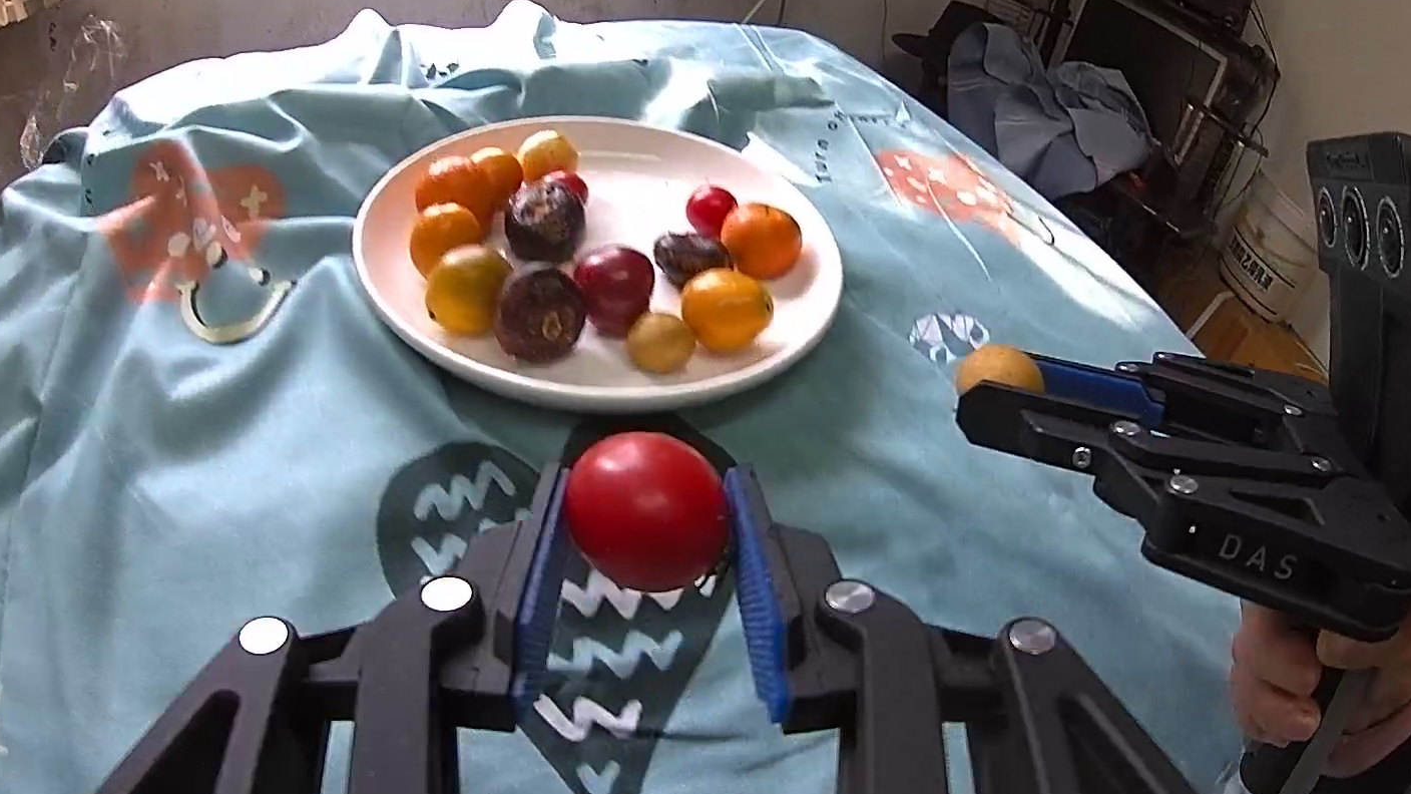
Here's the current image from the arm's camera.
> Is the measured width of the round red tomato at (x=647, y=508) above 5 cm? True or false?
False.
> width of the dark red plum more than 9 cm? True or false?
False.
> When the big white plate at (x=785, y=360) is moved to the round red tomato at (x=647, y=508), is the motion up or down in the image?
Down.
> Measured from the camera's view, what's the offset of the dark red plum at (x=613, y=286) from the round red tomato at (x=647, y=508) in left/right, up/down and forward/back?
Left by 1.4 cm, then up by 4.8 cm, then forward by 17.3 cm.
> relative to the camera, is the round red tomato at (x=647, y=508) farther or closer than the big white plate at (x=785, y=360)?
Closer.
